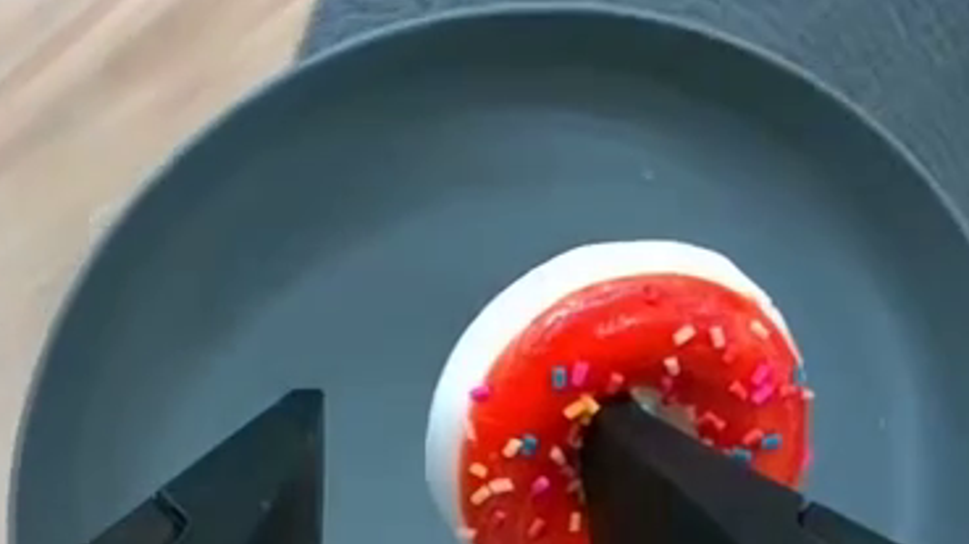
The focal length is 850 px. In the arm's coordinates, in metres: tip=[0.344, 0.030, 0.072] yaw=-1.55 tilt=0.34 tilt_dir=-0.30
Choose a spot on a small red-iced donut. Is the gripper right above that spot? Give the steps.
Small red-iced donut: pixel (636, 319)
Where the gripper would land: (468, 438)
Gap right in the image ≈ 0.016 m
Gap up in the image ≈ 0.017 m
Image right, in the arm's axes = (cos(yaw), sin(yaw)) = (cos(-1.55), sin(-1.55)) = (0.021, -1.000)
Image up, in the arm's axes = (-sin(yaw), cos(yaw)) = (1.000, 0.021)
Move = gap right × image right + gap up × image up = 0.016 × (0.021, -1.000) + 0.017 × (1.000, 0.021) = (0.017, -0.016) m
New position = tip + move = (0.344, 0.030) + (0.017, -0.016) = (0.361, 0.014) m
Length of the move = √(0.017² + (-0.016)²) = 0.023 m
Lined up (within 0.02 m)? 0.023 ≥ 0.02, so no
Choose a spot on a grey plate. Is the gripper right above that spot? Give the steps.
Grey plate: pixel (492, 137)
Where the gripper would land: (468, 438)
Gap right in the image ≈ 0.015 m
Gap up in the image ≈ 0.047 m
Image right, in the arm's axes = (cos(yaw), sin(yaw)) = (cos(-1.55), sin(-1.55)) = (0.021, -1.000)
Image up, in the arm's axes = (-sin(yaw), cos(yaw)) = (1.000, 0.021)
Move = gap right × image right + gap up × image up = 0.015 × (0.021, -1.000) + 0.047 × (1.000, 0.021) = (0.047, -0.014) m
New position = tip + move = (0.344, 0.030) + (0.047, -0.014) = (0.391, 0.016) m
Length of the move = √(0.047² + (-0.014)²) = 0.049 m
Lined up (within 0.02 m)? 0.049 ≥ 0.02, so no
